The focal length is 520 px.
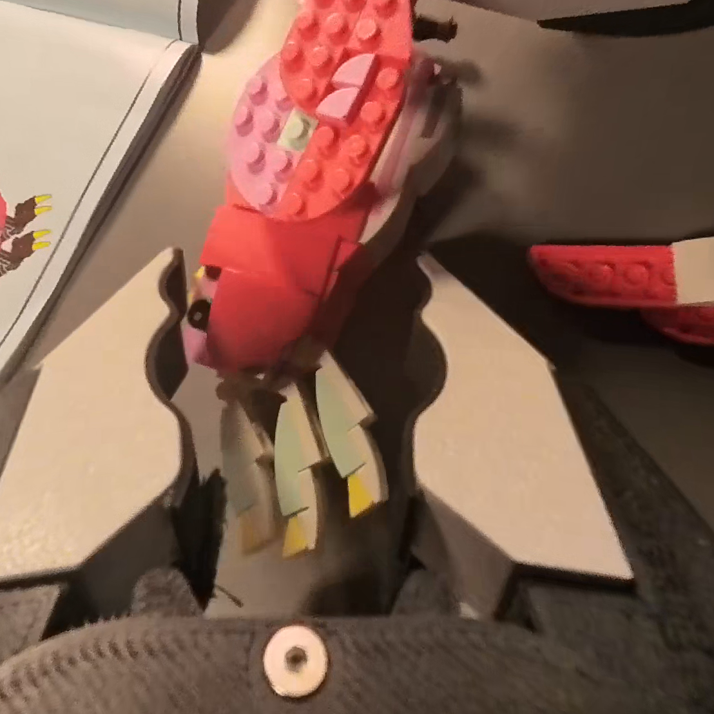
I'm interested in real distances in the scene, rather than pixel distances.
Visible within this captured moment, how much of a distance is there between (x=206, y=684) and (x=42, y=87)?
0.226 meters

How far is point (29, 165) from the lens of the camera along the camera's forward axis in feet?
0.592

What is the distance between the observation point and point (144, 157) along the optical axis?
0.178m

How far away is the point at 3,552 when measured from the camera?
0.202 ft

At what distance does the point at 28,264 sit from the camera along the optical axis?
0.565 ft

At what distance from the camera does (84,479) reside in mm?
70

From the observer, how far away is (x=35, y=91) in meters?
0.188

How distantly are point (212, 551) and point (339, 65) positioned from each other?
0.129 m

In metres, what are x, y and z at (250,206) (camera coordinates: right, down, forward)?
(-0.027, -0.039, 0.125)

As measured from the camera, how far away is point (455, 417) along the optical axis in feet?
0.282

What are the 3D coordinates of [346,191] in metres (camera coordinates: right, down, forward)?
(-0.003, -0.037, 0.110)

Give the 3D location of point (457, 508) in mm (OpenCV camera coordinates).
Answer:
(13, 19, 73)

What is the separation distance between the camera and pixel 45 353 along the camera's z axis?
0.167 m

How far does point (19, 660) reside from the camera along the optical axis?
51 millimetres

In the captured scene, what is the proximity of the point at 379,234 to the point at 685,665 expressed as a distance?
9.6 centimetres
